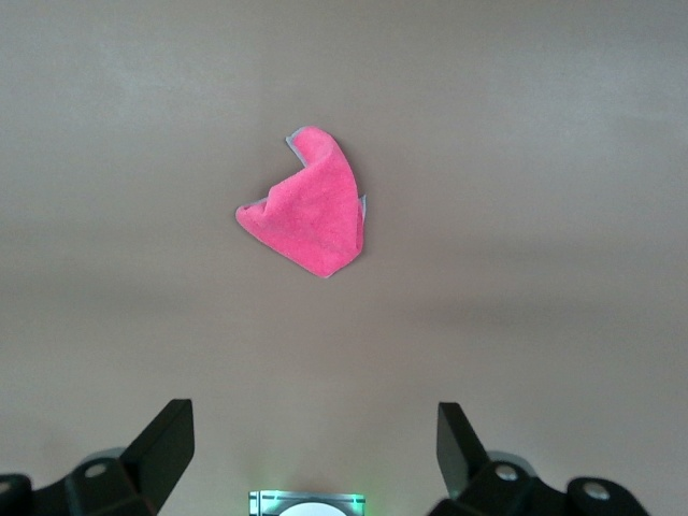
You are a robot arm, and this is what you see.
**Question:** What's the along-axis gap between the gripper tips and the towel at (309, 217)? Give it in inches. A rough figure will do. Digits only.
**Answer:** 15

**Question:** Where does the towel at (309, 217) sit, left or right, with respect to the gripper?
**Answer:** left

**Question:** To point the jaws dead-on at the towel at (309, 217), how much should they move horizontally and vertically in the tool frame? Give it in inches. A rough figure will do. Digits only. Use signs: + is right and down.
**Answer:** (-1, -3)

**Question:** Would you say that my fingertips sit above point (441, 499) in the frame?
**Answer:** yes

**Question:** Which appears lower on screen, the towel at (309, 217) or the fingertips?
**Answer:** the fingertips

